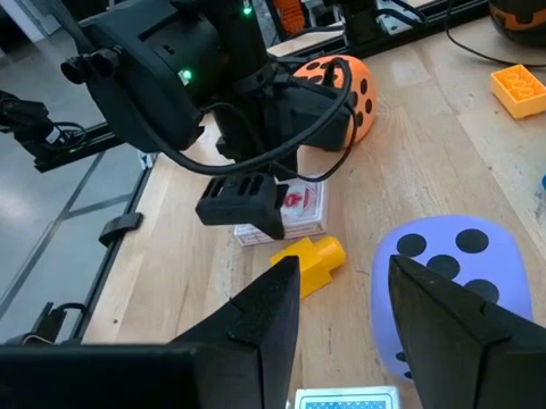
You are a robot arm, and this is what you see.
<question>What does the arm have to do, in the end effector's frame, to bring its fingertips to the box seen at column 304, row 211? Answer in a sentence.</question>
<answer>The hand-frame displacement from the fingertips to the box seen at column 304, row 211 is 14 millimetres to the left, 71 millimetres down and 227 millimetres forward.</answer>
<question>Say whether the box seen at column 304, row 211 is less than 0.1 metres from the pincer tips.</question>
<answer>No.</answer>
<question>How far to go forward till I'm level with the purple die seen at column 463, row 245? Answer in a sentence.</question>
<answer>Looking down the gripper's axis, the fingertips are behind the purple die seen at column 463, row 245 by 85 millimetres.</answer>
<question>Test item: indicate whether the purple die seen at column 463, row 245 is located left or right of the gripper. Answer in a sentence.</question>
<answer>The purple die seen at column 463, row 245 lies to the gripper's right.</answer>
